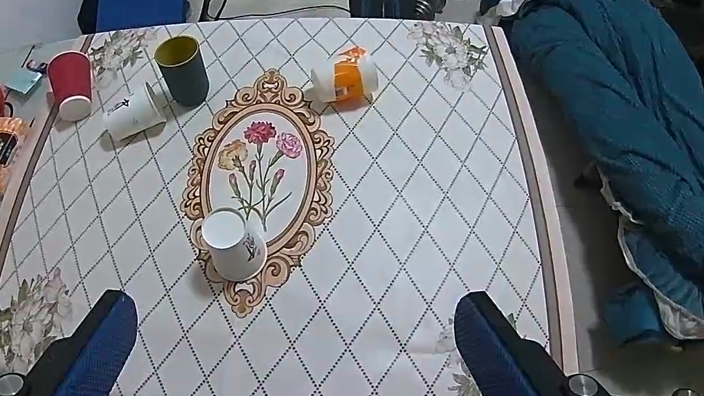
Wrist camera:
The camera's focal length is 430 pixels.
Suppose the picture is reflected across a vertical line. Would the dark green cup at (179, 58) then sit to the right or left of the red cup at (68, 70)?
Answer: left
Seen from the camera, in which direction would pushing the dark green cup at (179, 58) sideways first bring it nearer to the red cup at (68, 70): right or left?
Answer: left
